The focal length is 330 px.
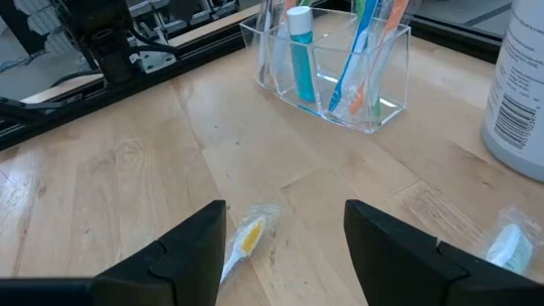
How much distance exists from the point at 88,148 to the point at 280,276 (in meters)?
0.310

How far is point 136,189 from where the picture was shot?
1.031 ft

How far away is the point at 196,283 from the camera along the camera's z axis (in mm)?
70

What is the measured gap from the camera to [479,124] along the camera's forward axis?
0.914ft

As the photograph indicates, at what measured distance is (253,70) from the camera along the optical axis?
1.476ft

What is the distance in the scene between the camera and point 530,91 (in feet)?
0.645

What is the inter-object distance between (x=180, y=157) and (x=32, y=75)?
3.492 metres

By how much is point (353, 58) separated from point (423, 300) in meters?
0.256

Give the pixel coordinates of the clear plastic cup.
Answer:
(333, 69)

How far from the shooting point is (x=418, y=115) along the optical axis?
0.303 metres

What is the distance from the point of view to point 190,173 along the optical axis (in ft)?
1.030

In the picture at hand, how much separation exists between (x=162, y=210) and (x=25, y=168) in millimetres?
245

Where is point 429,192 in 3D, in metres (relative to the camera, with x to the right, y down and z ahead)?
(0.113, 0.029, 0.238)

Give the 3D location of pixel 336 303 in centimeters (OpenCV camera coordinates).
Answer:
(3.8, 8.9, 19.3)

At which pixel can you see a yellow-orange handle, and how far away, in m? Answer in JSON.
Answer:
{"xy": [244, 240], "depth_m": 0.222}

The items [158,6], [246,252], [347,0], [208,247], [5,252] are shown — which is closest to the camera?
[208,247]

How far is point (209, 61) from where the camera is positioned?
0.505 metres

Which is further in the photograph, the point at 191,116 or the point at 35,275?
the point at 191,116

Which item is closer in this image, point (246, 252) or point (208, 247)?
point (208, 247)
